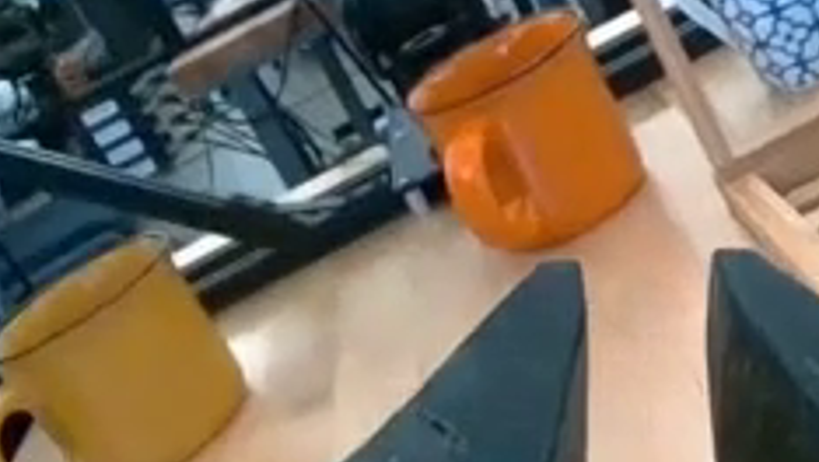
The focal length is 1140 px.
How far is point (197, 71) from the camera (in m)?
2.18
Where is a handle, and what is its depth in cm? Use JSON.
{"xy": [1, 404], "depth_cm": 57.8}
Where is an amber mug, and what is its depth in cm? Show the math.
Pixel: (516, 106)
Endpoints: (447, 172), (614, 100)
Size in pixels = sqrt((614 - 447)**2 + (172 - 100)**2) = 182 px
Physical size ~ 9.9 cm
Distance = focal length * physical size / size in pixels = 1140 * 9.9 / 182 = 62.0 cm
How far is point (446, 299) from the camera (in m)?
0.63
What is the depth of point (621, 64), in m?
0.80
